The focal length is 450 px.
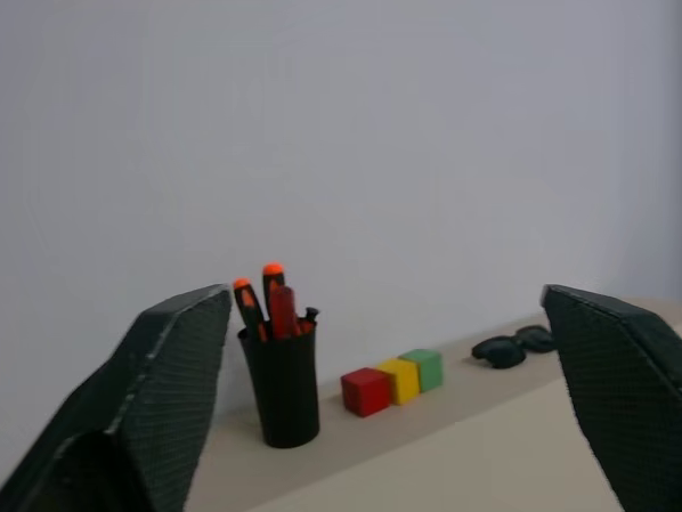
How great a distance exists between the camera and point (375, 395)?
1.713 feet

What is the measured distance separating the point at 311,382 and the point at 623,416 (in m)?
0.431

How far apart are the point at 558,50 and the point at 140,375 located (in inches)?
35.97

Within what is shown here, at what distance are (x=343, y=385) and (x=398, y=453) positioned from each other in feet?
0.428

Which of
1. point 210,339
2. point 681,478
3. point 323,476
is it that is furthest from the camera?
point 323,476

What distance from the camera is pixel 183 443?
7.4 centimetres

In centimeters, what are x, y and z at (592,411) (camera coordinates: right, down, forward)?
(4.7, 2.9, 8.2)

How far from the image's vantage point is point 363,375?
1.760 feet

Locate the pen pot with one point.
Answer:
(278,371)

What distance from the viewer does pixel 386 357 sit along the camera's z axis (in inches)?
26.37

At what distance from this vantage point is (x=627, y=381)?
0.230 feet

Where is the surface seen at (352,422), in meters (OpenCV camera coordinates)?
(0.014, 0.188, 0.503)

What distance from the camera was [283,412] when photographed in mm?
462

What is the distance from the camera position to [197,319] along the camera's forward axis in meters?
0.084

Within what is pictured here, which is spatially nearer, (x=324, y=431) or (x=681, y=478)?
(x=681, y=478)

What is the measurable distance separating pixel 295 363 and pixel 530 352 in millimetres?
367

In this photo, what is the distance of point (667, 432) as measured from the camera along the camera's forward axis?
0.062 meters

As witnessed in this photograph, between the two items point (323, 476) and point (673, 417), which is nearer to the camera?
point (673, 417)
